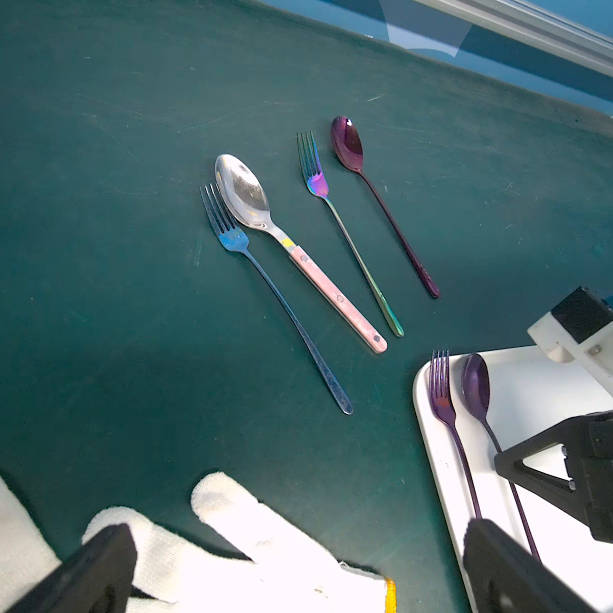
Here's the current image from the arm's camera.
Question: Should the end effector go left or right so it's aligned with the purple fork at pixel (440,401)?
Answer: right

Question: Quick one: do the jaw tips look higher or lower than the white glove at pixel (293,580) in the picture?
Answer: Higher

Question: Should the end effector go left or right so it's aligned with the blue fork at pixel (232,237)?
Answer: left

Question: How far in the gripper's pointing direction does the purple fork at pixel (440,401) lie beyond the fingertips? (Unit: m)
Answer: 0.171

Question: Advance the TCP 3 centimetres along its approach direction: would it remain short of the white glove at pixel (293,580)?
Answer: Yes

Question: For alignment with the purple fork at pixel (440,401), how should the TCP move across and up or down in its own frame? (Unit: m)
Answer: right by 0.120, then down by 0.098

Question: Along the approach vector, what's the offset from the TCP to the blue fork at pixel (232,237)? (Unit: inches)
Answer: 9.0

